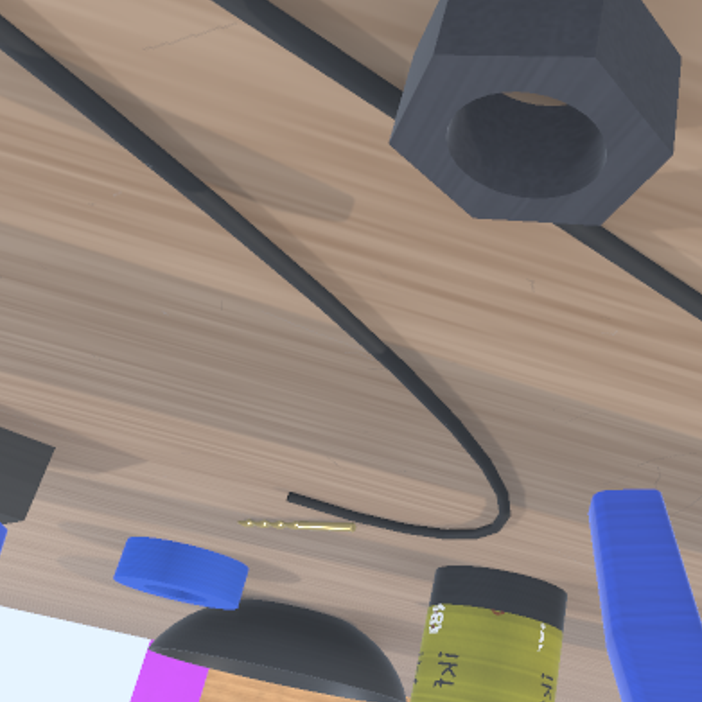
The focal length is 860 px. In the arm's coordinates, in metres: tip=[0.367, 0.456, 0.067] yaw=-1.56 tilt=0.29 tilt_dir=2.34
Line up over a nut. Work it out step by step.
Nut: at (552, 51)
Where the gripper would land: (364, 265)
Offset right in the picture ≈ 0.027 m
Offset up in the picture ≈ 0.067 m
Picture right, in the arm's axes = (cos(yaw), sin(yaw)) = (cos(-1.56), sin(-1.56)) = (0.011, -1.000)
Picture up, in the arm's axes = (-sin(yaw), cos(yaw)) = (1.000, 0.011)
Move = offset right × picture right + offset up × picture up = 0.027 × (0.011, -1.000) + 0.067 × (1.000, 0.011) = (0.067, -0.026) m
Target = tip + move = (0.367, 0.456) + (0.067, -0.026) = (0.434, 0.430) m
Length of the move = √(0.067² + (-0.026)²) = 0.072 m
Lined up to begin with (within 0.02 m)? 0.072 ≥ 0.02, so no
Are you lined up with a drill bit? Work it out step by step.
Drill bit: at (302, 525)
Where the gripper would land: (364, 265)
Offset right in the picture ≈ -0.042 m
Offset up in the picture ≈ -0.192 m
Picture right, in the arm's axes = (cos(yaw), sin(yaw)) = (cos(-1.56), sin(-1.56)) = (0.011, -1.000)
Picture up, in the arm's axes = (-sin(yaw), cos(yaw)) = (1.000, 0.011)
Move = offset right × picture right + offset up × picture up = -0.042 × (0.011, -1.000) + (-0.192) × (1.000, 0.011) = (-0.192, 0.040) m
Target = tip + move = (0.367, 0.456) + (-0.192, 0.040) = (0.175, 0.496) m
Length of the move = √((-0.192)² + 0.040²) = 0.196 m
Lined up (within 0.02 m)? 0.196 ≥ 0.02, so no
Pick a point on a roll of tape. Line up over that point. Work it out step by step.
Roll of tape: at (182, 573)
Where the gripper would land: (364, 265)
Offset right in the picture ≈ -0.112 m
Offset up in the picture ≈ -0.288 m
Picture right, in the arm's axes = (cos(yaw), sin(yaw)) = (cos(-1.56), sin(-1.56)) = (0.011, -1.000)
Picture up, in the arm's axes = (-sin(yaw), cos(yaw)) = (1.000, 0.011)
Move = offset right × picture right + offset up × picture up = -0.112 × (0.011, -1.000) + (-0.288) × (1.000, 0.011) = (-0.289, 0.109) m
Target = tip + move = (0.367, 0.456) + (-0.289, 0.109) = (0.078, 0.565) m
Length of the move = √((-0.289)² + 0.109²) = 0.309 m
Lined up to begin with (within 0.02 m)? 0.309 ≥ 0.02, so no
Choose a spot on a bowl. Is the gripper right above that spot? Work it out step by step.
Bowl: at (288, 649)
Where the gripper would land: (364, 265)
Offset right in the picture ≈ -0.074 m
Offset up in the picture ≈ -0.387 m
Picture right, in the arm's axes = (cos(yaw), sin(yaw)) = (cos(-1.56), sin(-1.56)) = (0.011, -1.000)
Picture up, in the arm's axes = (-sin(yaw), cos(yaw)) = (1.000, 0.011)
Move = offset right × picture right + offset up × picture up = -0.074 × (0.011, -1.000) + (-0.387) × (1.000, 0.011) = (-0.388, 0.070) m
Target = tip + move = (0.367, 0.456) + (-0.388, 0.070) = (-0.021, 0.526) m
Length of the move = √((-0.388)² + 0.070²) = 0.394 m
Lined up (within 0.02 m)? 0.394 ≥ 0.02, so no
